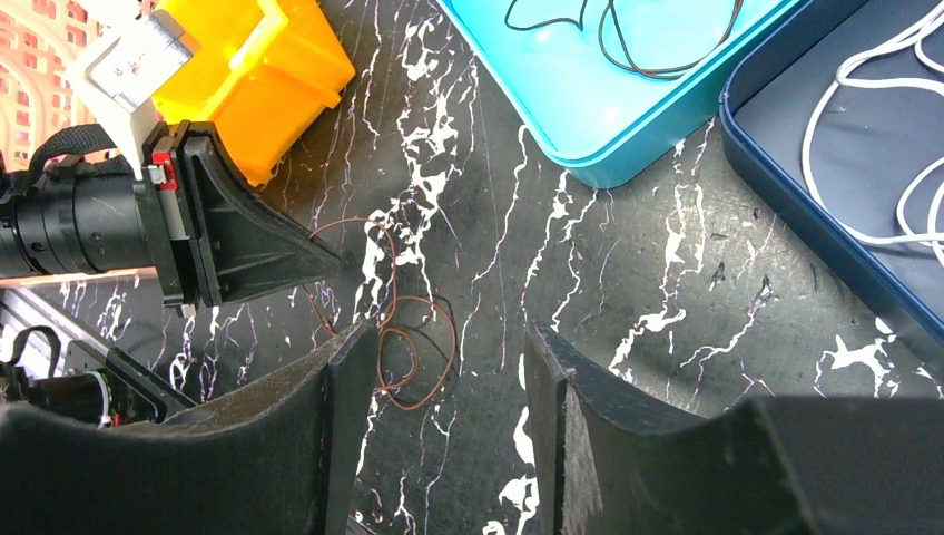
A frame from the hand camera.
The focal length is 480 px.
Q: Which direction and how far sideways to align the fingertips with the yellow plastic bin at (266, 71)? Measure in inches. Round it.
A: left 5
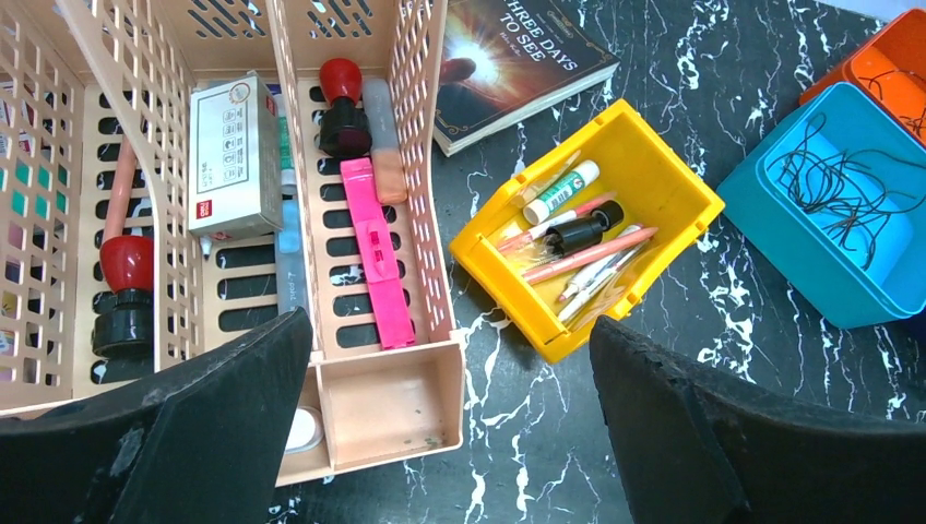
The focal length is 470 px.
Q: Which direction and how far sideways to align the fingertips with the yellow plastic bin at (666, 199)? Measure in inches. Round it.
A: right 7
